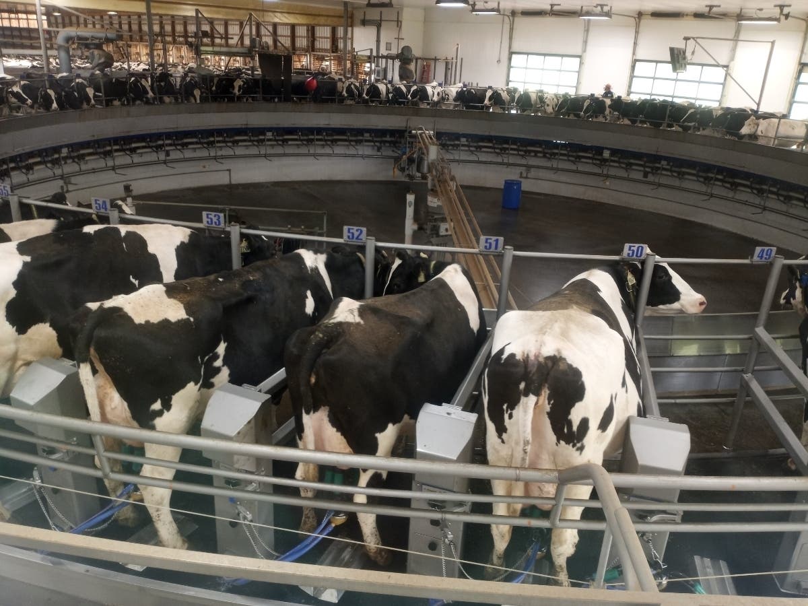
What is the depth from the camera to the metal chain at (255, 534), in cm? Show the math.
Opposite edges: (238, 501), (267, 558)
True span across the view ~ 30.1 cm
Apparent span = sqrt((267 - 238)**2 + (558 - 501)**2) = 64 px
Focal length ~ 630 px
Distance from the camera = focal length * true span / apparent span = 630 * 30.1 / 64 = 296.3 cm
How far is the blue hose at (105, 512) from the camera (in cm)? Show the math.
Opposite edges: (75, 534), (135, 485)
True span across the view ~ 37.9 cm
Apparent span = sqrt((135 - 75)**2 + (534 - 485)**2) = 77 px
Distance from the camera = focal length * true span / apparent span = 630 * 37.9 / 77 = 310.1 cm
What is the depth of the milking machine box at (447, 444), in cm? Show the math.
Opposite edges: (447, 404), (447, 490)
True span across the view ~ 35.3 cm
Apparent span = 490 - 404 = 86 px
Distance from the camera = focal length * true span / apparent span = 630 * 35.3 / 86 = 258.6 cm
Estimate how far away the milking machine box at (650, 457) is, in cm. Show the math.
Opposite edges: (654, 417), (654, 501)
True span across the view ~ 35.5 cm
Apparent span = 501 - 417 = 84 px
Distance from the camera = focal length * true span / apparent span = 630 * 35.5 / 84 = 266.2 cm
